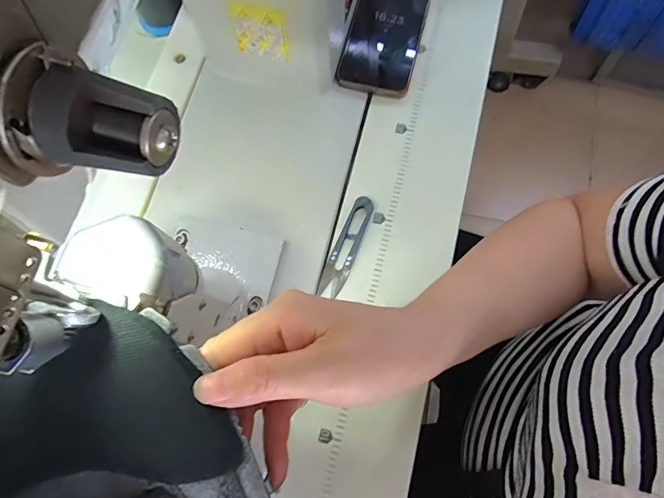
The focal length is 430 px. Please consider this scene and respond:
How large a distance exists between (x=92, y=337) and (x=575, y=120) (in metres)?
1.366

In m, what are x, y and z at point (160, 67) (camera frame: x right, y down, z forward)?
(-0.186, -0.197, 0.474)

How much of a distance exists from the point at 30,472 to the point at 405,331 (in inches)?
7.36

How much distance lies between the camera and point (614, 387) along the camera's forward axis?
0.218 m

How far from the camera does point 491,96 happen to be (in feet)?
4.161

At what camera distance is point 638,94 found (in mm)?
1233

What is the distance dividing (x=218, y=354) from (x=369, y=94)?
1.087ft

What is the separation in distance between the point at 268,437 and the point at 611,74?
1484mm

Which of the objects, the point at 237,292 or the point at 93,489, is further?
the point at 237,292

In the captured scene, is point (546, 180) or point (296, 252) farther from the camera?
point (546, 180)

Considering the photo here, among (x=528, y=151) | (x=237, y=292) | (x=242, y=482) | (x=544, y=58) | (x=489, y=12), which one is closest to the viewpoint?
(x=242, y=482)

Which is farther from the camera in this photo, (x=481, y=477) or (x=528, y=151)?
(x=528, y=151)

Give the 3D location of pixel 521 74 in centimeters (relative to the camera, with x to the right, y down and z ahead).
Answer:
(53.8, -49.5, 120.9)

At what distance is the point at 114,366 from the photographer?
20.9cm

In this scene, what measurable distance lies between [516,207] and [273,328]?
1285mm

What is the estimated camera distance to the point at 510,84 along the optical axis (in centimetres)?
124.0

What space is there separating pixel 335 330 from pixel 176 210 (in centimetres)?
27.1

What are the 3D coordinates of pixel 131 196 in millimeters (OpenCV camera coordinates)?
(-196, -52, 431)

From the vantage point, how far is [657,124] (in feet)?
3.908

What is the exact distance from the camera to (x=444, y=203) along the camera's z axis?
1.360 ft

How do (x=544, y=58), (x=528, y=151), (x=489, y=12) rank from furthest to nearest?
(x=528, y=151)
(x=544, y=58)
(x=489, y=12)

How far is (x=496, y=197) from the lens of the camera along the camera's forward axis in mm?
1324

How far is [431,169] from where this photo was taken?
16.78 inches
